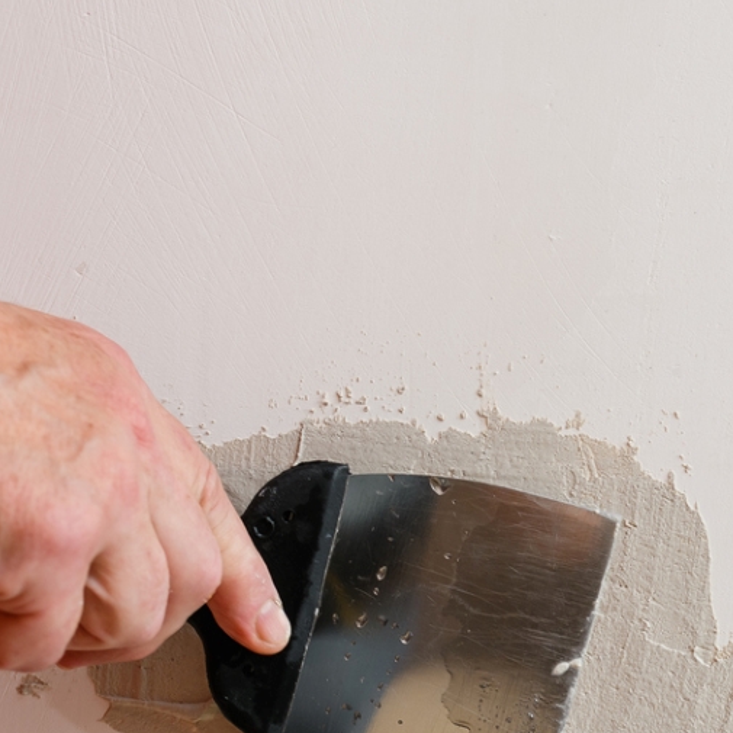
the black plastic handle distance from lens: 0.37 meters
